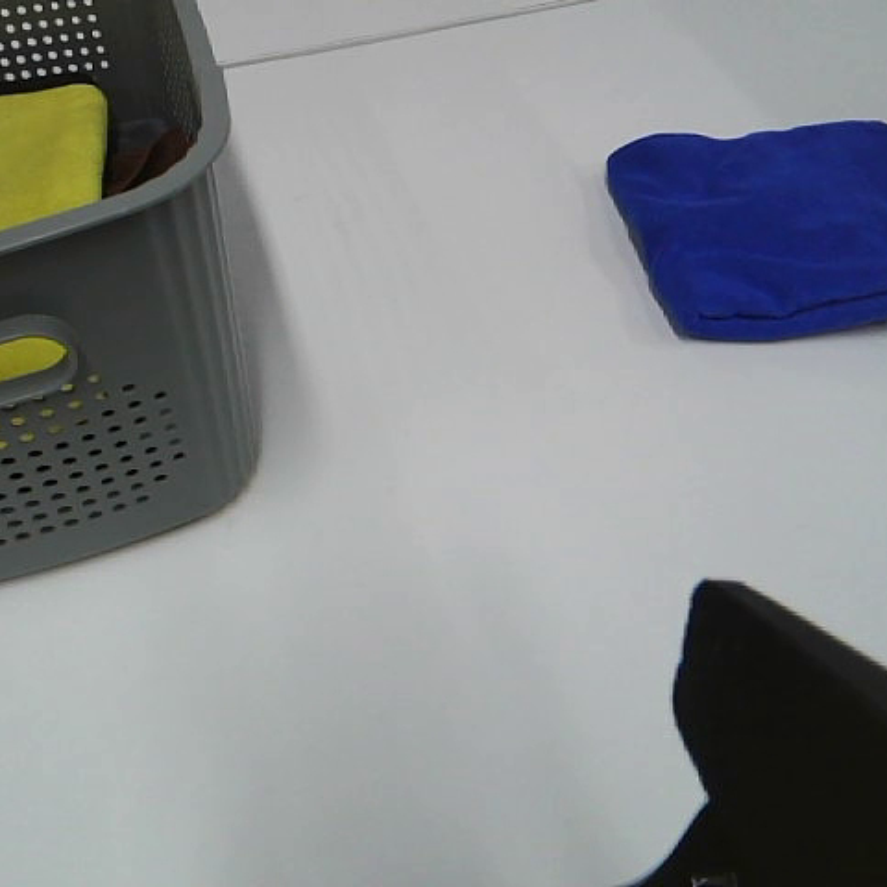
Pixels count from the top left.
lateral correction for the towel located at column 773, row 235:
right
the towel located at column 773, row 235 distance along gripper axis:
0.36 meters
